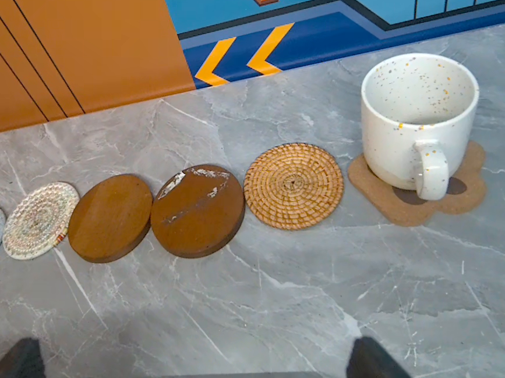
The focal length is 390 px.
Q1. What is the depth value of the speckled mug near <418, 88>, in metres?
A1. 0.382 metres

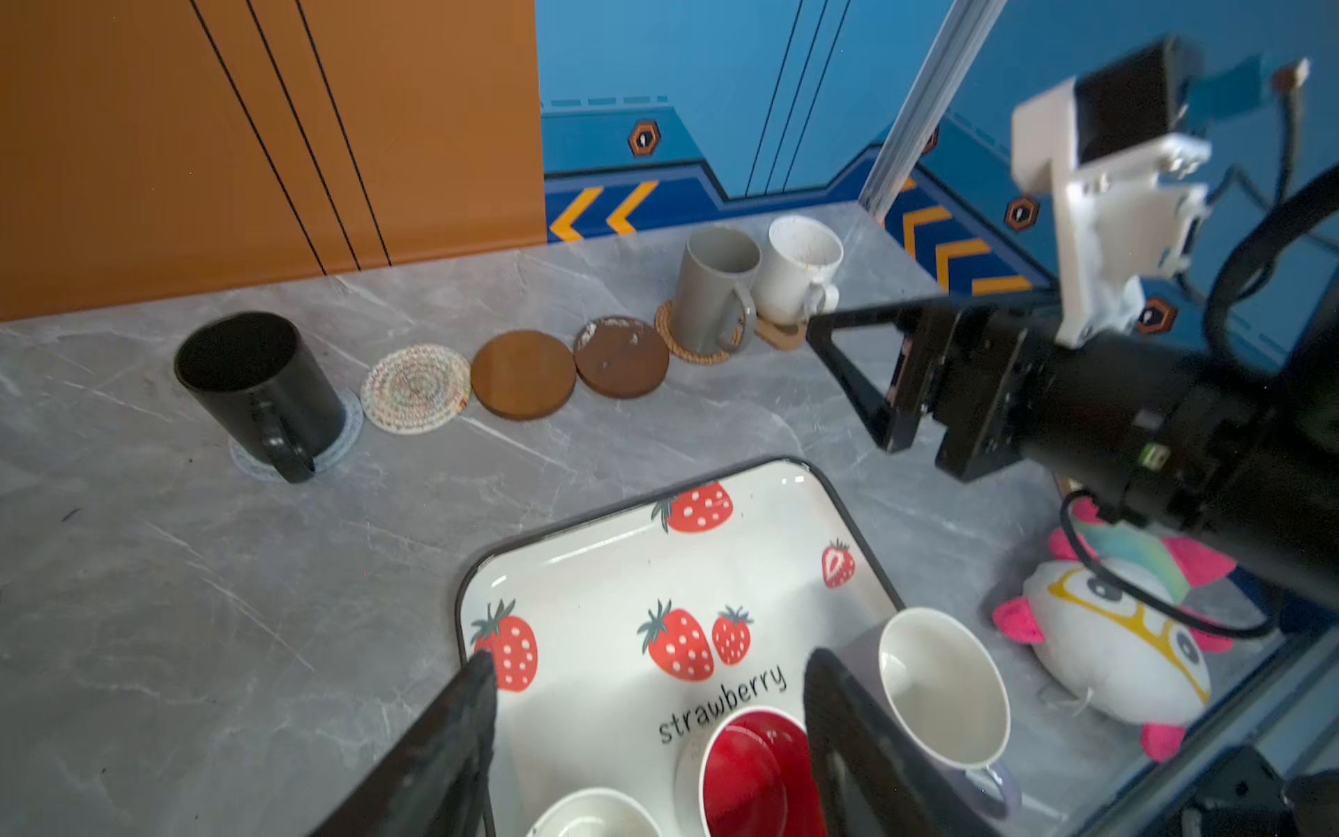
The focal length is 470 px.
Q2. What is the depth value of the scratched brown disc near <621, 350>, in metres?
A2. 0.533 metres

